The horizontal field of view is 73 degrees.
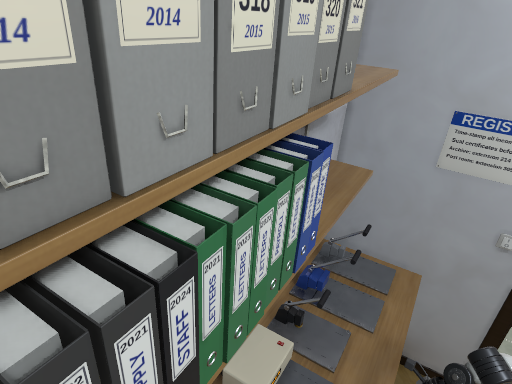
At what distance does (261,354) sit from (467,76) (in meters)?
1.538

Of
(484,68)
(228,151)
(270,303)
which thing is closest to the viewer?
(228,151)

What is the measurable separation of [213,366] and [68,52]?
0.560 metres

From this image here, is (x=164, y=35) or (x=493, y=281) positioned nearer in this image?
(x=164, y=35)

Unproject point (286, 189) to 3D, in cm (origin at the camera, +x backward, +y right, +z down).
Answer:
(-67.0, 6.0, -0.5)

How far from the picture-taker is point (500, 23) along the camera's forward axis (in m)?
1.467

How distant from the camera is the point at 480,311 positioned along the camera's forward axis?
6.490ft

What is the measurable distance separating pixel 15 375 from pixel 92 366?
6.4cm

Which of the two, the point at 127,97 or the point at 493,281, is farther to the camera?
the point at 493,281

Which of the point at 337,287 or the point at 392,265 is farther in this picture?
the point at 392,265

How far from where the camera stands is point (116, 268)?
1.350 feet

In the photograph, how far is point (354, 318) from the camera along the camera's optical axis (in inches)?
66.35

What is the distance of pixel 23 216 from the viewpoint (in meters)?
0.257

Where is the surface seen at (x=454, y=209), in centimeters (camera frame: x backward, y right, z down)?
(-184.4, 106.7, 9.4)

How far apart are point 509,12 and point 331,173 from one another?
100.1 cm

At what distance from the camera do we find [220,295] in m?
0.555

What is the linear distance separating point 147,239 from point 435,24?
67.03 inches

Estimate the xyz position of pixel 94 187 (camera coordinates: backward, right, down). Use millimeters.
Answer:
(-303, -143, -4)

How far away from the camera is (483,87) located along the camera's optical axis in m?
1.580

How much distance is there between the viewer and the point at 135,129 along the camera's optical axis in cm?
31.5

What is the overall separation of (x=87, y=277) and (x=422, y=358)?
2.524 meters

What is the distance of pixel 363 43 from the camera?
177.3 cm

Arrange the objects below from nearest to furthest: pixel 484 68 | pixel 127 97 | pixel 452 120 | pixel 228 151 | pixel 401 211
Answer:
pixel 127 97 < pixel 228 151 < pixel 484 68 < pixel 452 120 < pixel 401 211
